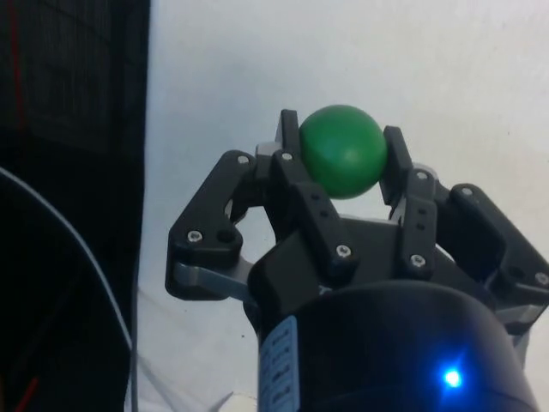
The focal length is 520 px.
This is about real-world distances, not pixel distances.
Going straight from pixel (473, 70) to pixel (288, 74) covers 12.8 cm.
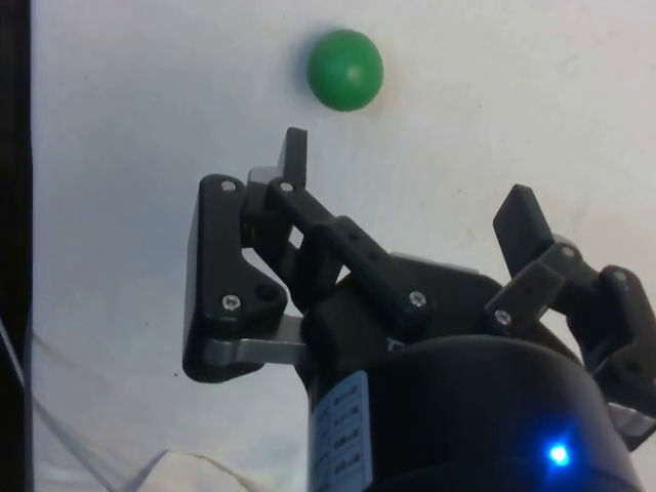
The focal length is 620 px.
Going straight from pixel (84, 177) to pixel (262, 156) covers 12.4 cm.
